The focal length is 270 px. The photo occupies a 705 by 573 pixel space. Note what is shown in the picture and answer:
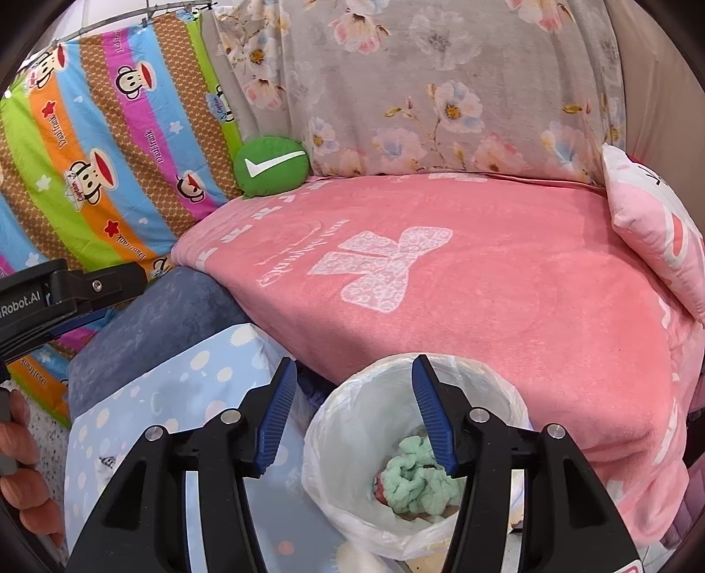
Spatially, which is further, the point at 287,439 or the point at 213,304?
the point at 213,304

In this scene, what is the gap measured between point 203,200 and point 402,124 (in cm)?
86.4

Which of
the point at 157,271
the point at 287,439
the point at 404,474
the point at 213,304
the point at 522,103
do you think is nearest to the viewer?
the point at 287,439

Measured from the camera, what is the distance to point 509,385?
0.266m

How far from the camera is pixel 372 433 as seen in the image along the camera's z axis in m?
0.391

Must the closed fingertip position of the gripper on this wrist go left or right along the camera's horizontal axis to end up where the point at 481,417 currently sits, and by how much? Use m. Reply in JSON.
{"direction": "right", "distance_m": 0.038}

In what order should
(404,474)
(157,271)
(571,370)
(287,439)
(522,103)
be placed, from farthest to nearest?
(157,271), (522,103), (404,474), (287,439), (571,370)

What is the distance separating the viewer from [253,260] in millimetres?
641

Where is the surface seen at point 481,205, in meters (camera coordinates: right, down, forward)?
(0.317, -0.226, 0.605)

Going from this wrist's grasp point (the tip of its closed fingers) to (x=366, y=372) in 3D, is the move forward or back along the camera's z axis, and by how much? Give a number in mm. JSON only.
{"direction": "forward", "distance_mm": 216}

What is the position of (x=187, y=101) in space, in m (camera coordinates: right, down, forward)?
(-0.705, -0.823, 0.765)

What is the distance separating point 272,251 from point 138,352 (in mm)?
499

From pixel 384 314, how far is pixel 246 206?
0.936 m

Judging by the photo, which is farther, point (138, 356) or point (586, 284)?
point (138, 356)

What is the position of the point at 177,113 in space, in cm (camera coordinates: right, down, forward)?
(-72.8, -75.3, 75.5)

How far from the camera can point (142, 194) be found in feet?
2.476

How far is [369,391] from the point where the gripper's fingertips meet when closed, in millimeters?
239

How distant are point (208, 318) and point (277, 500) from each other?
0.653m

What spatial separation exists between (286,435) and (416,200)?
0.642 meters

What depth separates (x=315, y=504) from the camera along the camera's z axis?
241 mm

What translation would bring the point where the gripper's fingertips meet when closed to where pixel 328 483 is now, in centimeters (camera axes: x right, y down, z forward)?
(-3.1, 17.8, 13.0)

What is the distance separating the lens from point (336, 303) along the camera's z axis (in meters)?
0.449

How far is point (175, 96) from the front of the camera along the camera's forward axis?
0.710 metres

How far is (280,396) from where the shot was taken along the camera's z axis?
3.68 inches

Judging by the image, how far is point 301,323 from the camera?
0.501 meters

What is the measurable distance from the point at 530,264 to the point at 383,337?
11.55 inches

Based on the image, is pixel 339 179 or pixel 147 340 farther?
pixel 339 179
